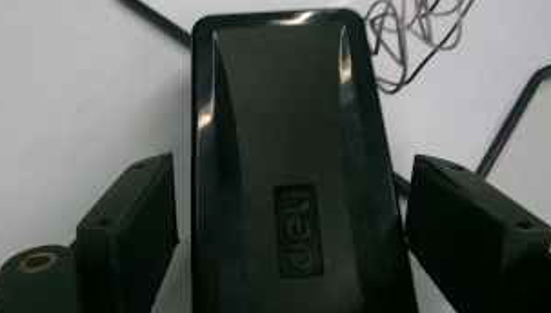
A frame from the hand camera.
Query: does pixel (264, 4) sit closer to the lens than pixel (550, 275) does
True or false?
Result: false
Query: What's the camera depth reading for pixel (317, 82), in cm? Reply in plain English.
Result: The distance from the camera to pixel (317, 82) is 10.9 cm.
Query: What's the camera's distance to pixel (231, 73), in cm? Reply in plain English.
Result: Pixel (231, 73) has a depth from the camera of 10.9 cm.
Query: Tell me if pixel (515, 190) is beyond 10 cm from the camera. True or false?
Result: true
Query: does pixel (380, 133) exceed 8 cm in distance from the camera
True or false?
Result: true
